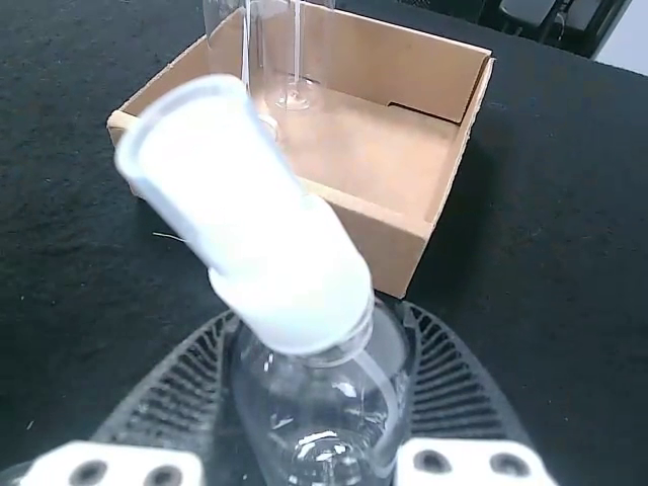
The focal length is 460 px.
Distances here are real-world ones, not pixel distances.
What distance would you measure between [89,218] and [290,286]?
0.188m

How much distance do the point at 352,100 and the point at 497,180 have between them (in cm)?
10.5

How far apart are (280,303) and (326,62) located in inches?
9.57

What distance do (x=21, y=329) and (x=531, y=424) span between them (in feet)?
0.716

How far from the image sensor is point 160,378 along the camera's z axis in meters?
0.093

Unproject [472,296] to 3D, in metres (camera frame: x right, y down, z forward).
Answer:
(0.074, 0.028, 0.221)

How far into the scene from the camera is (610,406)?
194 mm

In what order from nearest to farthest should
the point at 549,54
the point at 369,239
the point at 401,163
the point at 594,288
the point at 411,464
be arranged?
1. the point at 411,464
2. the point at 369,239
3. the point at 594,288
4. the point at 401,163
5. the point at 549,54

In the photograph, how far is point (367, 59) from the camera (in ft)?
0.937

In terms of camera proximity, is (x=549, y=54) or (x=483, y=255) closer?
(x=483, y=255)

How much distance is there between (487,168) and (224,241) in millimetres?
228

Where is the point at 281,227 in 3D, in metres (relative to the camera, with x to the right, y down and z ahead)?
(-0.007, -0.002, 0.082)

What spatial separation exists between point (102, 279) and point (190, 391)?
0.144 m

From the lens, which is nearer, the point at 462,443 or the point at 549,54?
the point at 462,443

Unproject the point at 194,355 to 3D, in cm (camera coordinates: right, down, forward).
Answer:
(-2.7, 2.6, 10.0)

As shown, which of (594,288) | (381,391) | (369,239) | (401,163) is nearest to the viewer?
(381,391)

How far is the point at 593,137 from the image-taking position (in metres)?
0.291

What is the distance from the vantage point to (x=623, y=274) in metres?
0.232

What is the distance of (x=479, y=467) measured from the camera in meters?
0.074

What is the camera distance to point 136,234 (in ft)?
0.757

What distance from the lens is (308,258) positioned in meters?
0.085

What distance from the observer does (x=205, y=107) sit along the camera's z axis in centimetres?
7.4

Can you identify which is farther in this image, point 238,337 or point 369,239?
point 369,239
